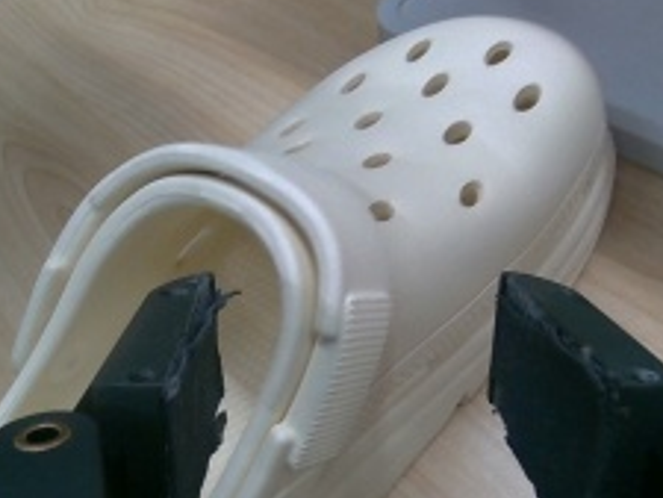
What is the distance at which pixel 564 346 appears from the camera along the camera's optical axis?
0.258ft

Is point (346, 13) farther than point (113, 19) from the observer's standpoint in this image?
No

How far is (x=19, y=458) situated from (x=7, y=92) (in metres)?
0.348

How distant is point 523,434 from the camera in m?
0.087

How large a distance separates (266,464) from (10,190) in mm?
238

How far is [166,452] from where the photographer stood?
6.8 cm

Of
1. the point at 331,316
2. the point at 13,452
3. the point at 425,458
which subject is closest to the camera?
the point at 13,452

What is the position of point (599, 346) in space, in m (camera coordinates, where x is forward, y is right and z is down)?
(0.077, 0.032, 0.012)

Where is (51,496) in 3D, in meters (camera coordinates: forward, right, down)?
(0.056, -0.026, 0.023)

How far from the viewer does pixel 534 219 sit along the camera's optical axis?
0.583 ft

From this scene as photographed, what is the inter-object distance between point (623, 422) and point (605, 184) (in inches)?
6.11

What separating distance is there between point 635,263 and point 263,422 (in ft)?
0.464

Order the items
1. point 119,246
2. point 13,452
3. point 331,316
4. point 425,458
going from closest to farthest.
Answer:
1. point 13,452
2. point 331,316
3. point 119,246
4. point 425,458

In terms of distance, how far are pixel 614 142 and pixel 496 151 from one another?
8.4cm

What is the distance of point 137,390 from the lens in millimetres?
67

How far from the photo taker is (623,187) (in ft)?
0.756

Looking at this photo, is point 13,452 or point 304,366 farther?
point 304,366

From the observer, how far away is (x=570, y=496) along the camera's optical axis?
0.250 feet

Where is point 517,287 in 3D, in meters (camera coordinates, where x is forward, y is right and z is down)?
(0.094, 0.027, 0.006)

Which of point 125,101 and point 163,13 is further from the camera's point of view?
point 163,13

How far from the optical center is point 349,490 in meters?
0.166

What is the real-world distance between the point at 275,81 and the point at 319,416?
21.2 centimetres

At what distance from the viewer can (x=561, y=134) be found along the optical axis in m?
0.184
